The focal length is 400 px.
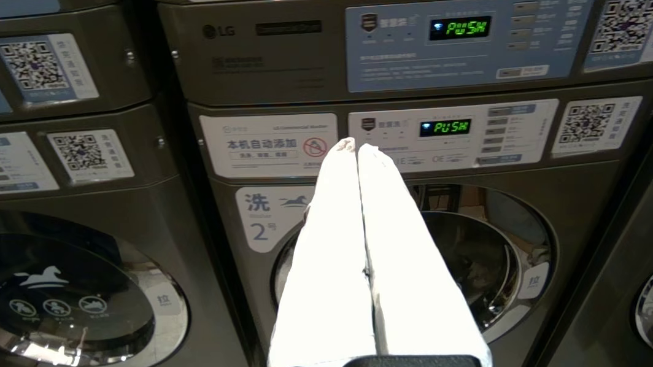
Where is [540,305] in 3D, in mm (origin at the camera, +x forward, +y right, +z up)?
(878, 460, -264)

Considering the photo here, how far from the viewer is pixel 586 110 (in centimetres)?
57.2

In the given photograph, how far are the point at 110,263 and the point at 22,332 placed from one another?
1.246ft

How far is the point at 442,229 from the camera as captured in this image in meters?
0.731

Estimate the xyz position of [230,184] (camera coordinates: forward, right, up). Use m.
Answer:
(0.640, -0.152, -0.001)

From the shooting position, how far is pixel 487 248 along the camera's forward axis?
0.758 meters

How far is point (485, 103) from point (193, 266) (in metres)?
0.595

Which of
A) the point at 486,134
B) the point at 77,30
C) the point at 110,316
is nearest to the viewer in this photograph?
the point at 77,30

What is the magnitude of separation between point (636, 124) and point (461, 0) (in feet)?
1.142

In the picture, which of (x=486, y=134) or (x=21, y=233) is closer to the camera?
(x=486, y=134)

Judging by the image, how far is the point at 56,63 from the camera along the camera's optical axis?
1.683 ft

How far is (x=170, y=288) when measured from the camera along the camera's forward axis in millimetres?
812

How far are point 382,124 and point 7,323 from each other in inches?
37.26

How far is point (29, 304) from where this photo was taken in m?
0.851

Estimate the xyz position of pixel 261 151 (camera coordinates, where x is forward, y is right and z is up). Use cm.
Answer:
(59.6, -9.6, 4.8)

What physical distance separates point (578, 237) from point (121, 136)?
79.5 cm

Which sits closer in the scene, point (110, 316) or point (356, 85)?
point (356, 85)

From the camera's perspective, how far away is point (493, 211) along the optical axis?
694mm

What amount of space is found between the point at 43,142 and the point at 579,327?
1.118 meters

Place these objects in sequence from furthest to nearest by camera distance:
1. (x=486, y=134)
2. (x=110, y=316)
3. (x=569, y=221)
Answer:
1. (x=110, y=316)
2. (x=569, y=221)
3. (x=486, y=134)

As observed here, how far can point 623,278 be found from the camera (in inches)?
31.43

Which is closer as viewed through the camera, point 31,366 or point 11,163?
point 11,163

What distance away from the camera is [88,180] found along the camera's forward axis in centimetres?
63.3
